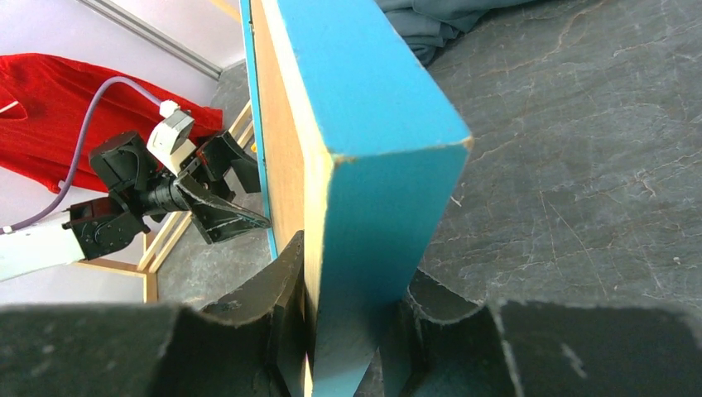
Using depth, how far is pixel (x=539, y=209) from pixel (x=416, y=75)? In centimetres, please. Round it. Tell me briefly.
About 29 cm apart.

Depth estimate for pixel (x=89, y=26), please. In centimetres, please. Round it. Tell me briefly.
81 cm.

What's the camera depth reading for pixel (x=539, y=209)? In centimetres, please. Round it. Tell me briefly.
The camera is 31 cm from pixel (x=539, y=209).

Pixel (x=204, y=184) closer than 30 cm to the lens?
No

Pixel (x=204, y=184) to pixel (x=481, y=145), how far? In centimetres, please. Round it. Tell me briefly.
They're about 36 cm apart.

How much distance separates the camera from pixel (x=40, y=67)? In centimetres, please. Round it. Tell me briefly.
46 cm from the camera.

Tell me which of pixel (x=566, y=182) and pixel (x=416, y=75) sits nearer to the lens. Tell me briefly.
It looks like pixel (x=416, y=75) is nearer.

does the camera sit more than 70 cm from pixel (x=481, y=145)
No

